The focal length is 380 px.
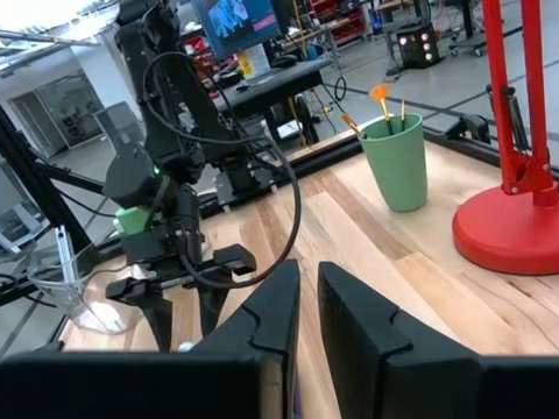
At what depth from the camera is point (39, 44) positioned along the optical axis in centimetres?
440.9

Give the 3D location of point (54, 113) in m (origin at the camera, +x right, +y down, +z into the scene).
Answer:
(-2.785, -1.186, 4.649)

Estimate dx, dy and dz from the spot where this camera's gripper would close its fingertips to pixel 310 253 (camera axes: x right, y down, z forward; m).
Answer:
(0.035, 0.043, 0.437)

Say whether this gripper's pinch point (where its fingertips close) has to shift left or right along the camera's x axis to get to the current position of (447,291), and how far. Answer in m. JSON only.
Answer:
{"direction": "right", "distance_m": 0.165}

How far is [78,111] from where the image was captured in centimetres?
476.9

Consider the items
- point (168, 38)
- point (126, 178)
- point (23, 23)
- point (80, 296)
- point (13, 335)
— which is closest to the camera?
point (126, 178)

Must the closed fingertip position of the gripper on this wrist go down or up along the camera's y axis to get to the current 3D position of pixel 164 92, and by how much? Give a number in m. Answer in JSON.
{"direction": "up", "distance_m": 0.180}

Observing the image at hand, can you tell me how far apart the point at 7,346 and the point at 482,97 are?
4026 mm

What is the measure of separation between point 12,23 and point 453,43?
5272mm

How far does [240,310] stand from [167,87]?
1.674ft

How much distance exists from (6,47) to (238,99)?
4.54 m

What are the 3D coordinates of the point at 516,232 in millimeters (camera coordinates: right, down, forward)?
(246, 24, 394)

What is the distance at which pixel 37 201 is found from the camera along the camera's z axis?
2.400 ft

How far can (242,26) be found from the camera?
3.788ft

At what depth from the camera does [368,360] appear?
65 millimetres

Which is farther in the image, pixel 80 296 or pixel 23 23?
pixel 23 23

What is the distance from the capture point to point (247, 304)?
78mm

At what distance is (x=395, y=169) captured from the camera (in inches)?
20.08

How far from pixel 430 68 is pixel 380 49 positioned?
1.16 metres

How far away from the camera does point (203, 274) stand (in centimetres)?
42.3

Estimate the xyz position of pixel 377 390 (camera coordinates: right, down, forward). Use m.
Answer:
(0.016, 0.030, 0.062)

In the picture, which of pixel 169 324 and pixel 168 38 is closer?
pixel 169 324

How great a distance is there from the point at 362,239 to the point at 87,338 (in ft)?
1.40

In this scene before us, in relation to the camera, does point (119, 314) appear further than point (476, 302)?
Yes

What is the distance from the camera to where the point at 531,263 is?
367mm

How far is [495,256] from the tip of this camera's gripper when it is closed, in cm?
34.9

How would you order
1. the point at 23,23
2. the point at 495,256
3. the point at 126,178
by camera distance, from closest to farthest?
1. the point at 495,256
2. the point at 126,178
3. the point at 23,23
